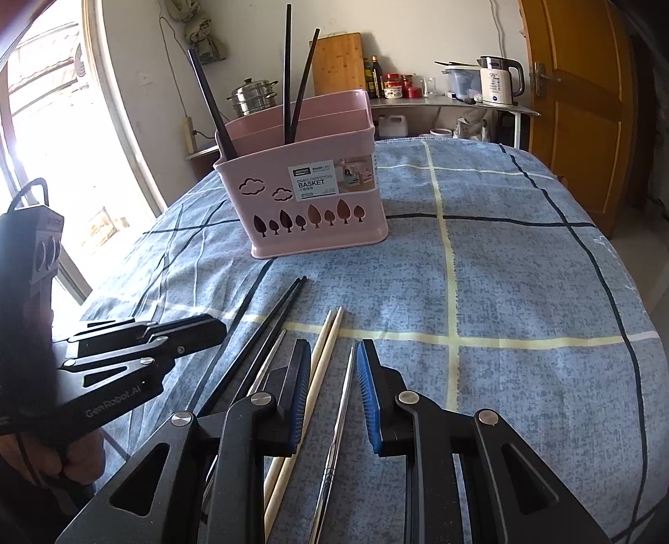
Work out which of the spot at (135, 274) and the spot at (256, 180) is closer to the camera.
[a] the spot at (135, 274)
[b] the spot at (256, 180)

[b] the spot at (256, 180)

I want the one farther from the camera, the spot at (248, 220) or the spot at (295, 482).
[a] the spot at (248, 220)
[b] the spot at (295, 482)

[a] the spot at (248, 220)

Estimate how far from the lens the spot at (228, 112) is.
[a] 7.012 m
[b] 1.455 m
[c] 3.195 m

[b] 1.455 m

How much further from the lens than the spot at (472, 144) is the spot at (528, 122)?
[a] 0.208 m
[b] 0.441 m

[b] 0.441 m

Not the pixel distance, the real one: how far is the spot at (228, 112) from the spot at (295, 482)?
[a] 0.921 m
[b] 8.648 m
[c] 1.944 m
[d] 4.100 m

[c] 1.944 m

